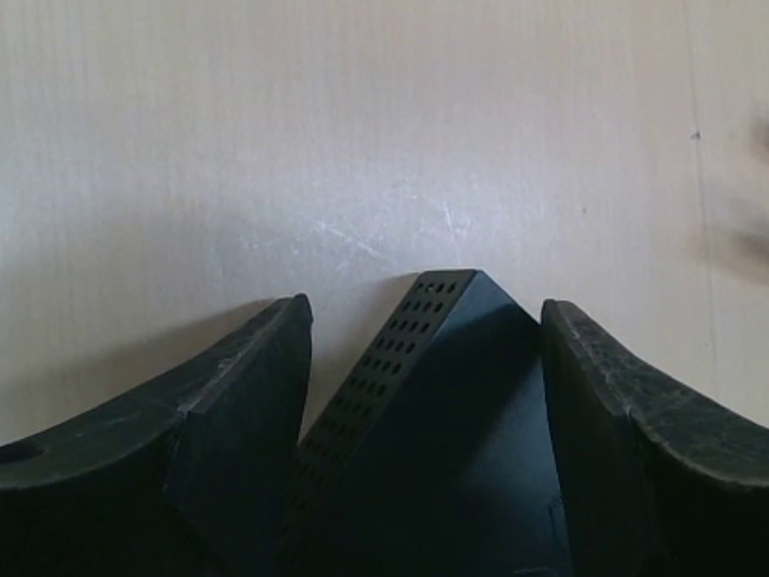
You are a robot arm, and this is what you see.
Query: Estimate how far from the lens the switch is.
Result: Somewhere near 13.7 centimeters.
